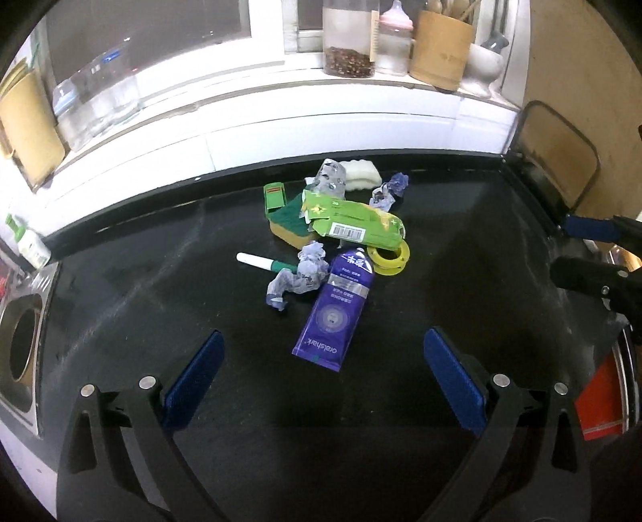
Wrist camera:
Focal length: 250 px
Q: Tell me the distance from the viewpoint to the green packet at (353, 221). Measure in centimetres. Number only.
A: 27.0
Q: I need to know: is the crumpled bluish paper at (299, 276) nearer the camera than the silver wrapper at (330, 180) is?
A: Yes.
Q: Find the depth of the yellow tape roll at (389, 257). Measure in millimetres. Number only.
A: 314
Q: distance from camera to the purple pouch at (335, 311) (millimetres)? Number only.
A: 263
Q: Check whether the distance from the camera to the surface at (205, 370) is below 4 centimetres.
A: No.
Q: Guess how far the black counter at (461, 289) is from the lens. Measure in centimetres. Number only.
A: 29.2
